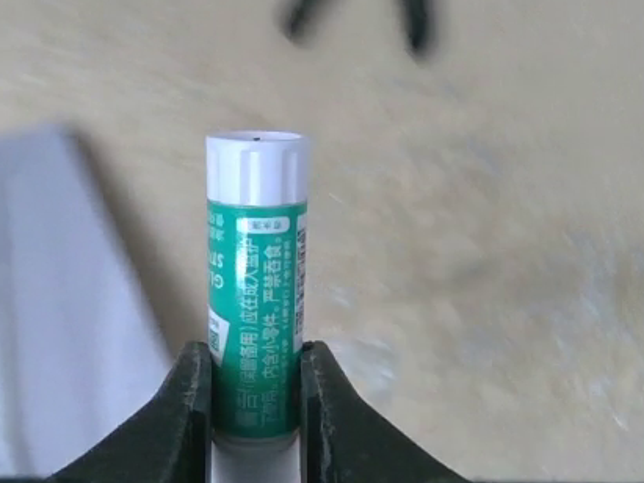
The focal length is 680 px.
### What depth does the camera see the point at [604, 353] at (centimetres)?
23 centimetres.

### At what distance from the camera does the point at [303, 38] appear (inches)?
9 inches.

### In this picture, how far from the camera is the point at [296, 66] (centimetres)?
24 centimetres.

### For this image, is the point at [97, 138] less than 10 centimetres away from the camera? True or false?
False.

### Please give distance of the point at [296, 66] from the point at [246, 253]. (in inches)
5 inches.

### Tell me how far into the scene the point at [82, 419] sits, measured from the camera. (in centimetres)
24 centimetres.

